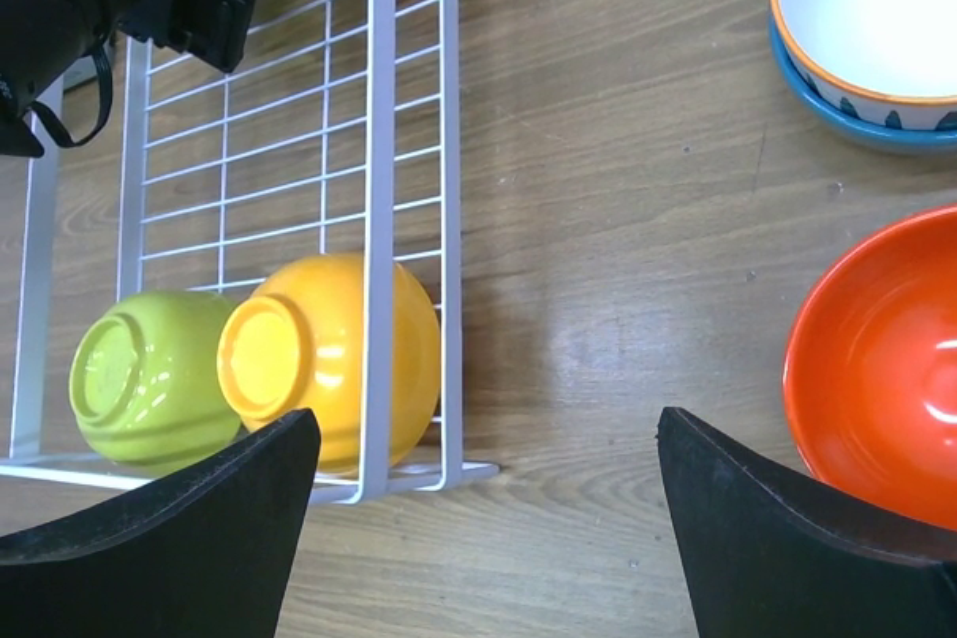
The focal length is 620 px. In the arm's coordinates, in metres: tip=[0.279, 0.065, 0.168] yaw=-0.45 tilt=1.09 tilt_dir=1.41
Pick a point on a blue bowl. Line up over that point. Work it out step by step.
Blue bowl: pixel (888, 140)
Spot straight below the gripper: (662, 427)
Gap right in the image ≈ 0.096 m
Gap up in the image ≈ 0.095 m
Image right, in the arm's axes = (cos(yaw), sin(yaw)) = (cos(-0.45), sin(-0.45)) = (0.900, -0.435)
Image up, in the arm's axes = (-sin(yaw), cos(yaw)) = (0.435, 0.900)
Move = gap right × image right + gap up × image up = 0.096 × (0.900, -0.435) + 0.095 × (0.435, 0.900) = (0.128, 0.044) m
Target = tip + move = (0.279, 0.065) + (0.128, 0.044) = (0.407, 0.109) m
Distance to move = √(0.128² + 0.044²) = 0.135 m
Lined up before moving (within 0.02 m)? 0.135 ≥ 0.02, so no
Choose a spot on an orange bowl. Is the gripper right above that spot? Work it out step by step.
Orange bowl: pixel (897, 366)
Spot straight below the gripper: (662, 427)
Gap right in the image ≈ 0.093 m
Gap up in the image ≈ 0.021 m
Image right, in the arm's axes = (cos(yaw), sin(yaw)) = (cos(-0.45), sin(-0.45)) = (0.900, -0.435)
Image up, in the arm's axes = (-sin(yaw), cos(yaw)) = (0.435, 0.900)
Move = gap right × image right + gap up × image up = 0.093 × (0.900, -0.435) + 0.021 × (0.435, 0.900) = (0.093, -0.022) m
Target = tip + move = (0.279, 0.065) + (0.093, -0.022) = (0.372, 0.043) m
Distance to move = √(0.093² + (-0.022)²) = 0.096 m
Lined up (within 0.02 m)? 0.096 ≥ 0.02, so no
